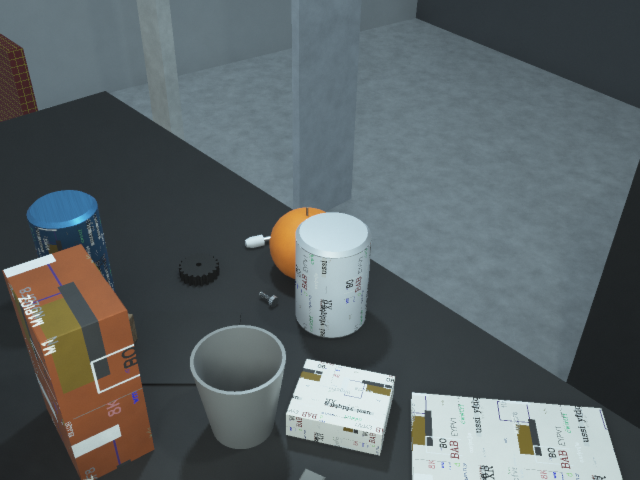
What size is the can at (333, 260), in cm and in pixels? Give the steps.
Real size ≈ 12.6 cm
Opposite edges: (333, 212), (333, 337)
Apparent size = 337 - 212 = 125 px
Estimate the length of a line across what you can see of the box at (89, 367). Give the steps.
Real size ≈ 18.4 cm
Opposite edges: (51, 254), (122, 465)
Apparent size = sqrt((122 - 51)^2 + (465 - 254)^2) = 223 px
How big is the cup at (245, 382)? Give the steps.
Real size ≈ 10.1 cm
Opposite edges: (226, 327), (265, 439)
Apparent size = sqrt((265 - 226)^2 + (439 - 327)^2) = 119 px
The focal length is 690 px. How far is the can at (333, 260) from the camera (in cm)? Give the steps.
Distance = focal length * real size / apparent size = 690 * 12.6 / 125 = 69.6 cm
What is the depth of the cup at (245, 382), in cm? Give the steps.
Distance = focal length * real size / apparent size = 690 * 10.1 / 119 = 58.6 cm
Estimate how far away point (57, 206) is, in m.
0.671
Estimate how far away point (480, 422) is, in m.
0.608
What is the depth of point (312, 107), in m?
2.293
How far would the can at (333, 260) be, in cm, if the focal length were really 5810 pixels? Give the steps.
Distance = focal length * real size / apparent size = 5810 * 12.6 / 125 = 585.6 cm
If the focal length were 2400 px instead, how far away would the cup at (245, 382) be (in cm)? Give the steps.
Distance = focal length * real size / apparent size = 2400 * 10.1 / 119 = 203.7 cm
